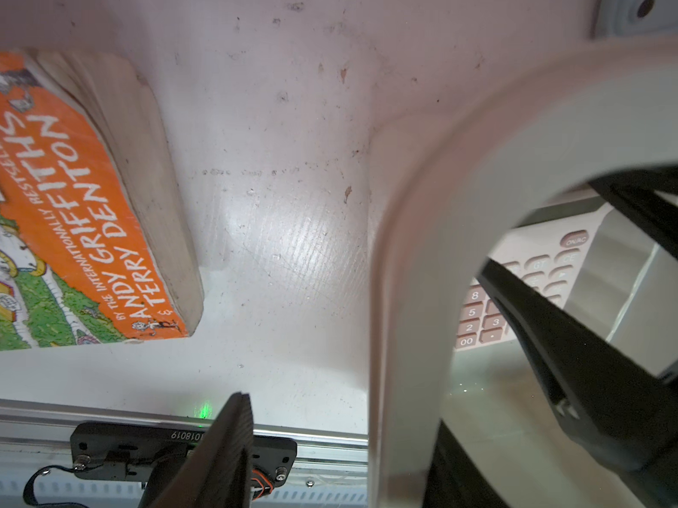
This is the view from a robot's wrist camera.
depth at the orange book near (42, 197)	4.5 in
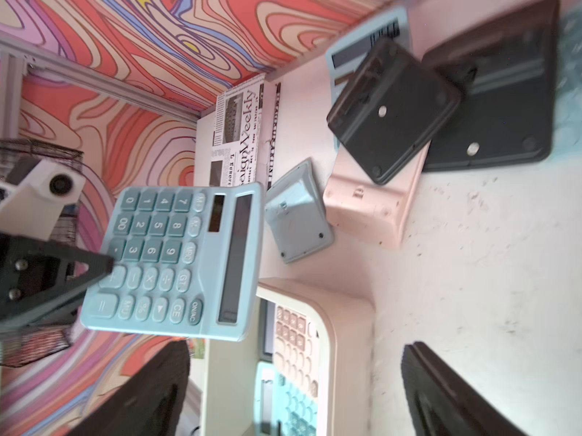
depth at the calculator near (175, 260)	8.2 in
